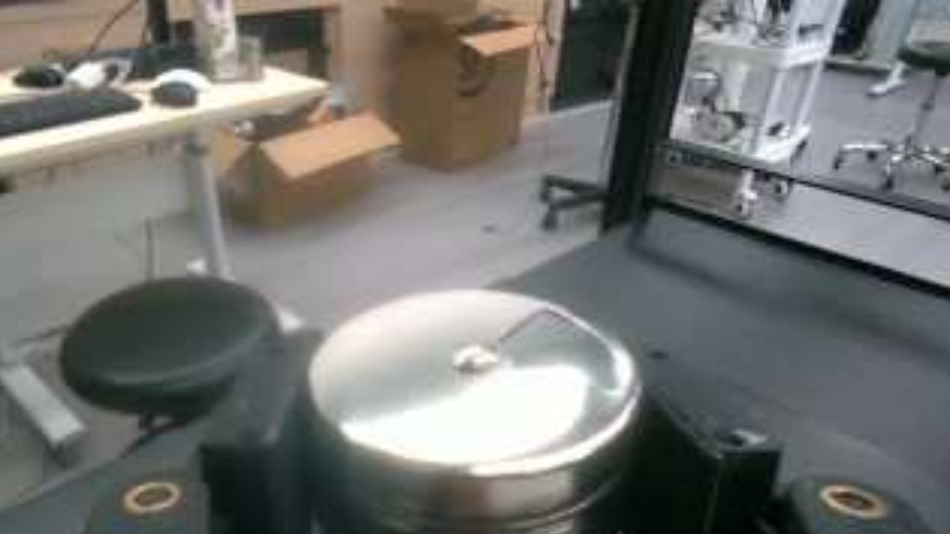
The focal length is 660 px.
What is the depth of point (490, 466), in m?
0.063
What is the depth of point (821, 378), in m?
0.220
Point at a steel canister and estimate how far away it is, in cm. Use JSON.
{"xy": [475, 390], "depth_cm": 7.3}
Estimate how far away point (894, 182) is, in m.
2.613
